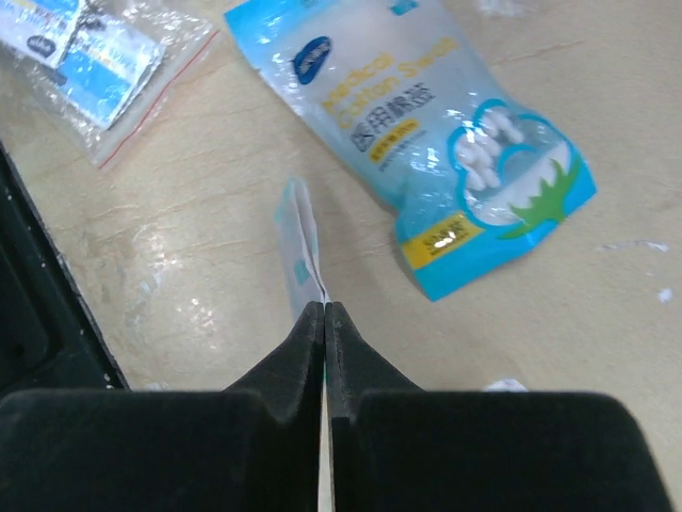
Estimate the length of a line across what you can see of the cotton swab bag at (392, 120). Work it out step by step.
Actual size ≈ 7.8 cm
Edges: (341, 160), (476, 56)
Size in the image = √((476 − 341)² + (160 − 56)²) = 170 px
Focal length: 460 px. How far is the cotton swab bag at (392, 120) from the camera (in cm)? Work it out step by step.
Distance = focal length × actual size / size in the image = 460 × 7.8 / 170 = 21.1 cm
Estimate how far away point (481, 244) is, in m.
0.198
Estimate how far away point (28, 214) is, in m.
0.235
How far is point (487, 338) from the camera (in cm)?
20.7
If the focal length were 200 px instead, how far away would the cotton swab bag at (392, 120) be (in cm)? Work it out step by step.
Distance = focal length × actual size / size in the image = 200 × 7.8 / 170 = 9.2 cm
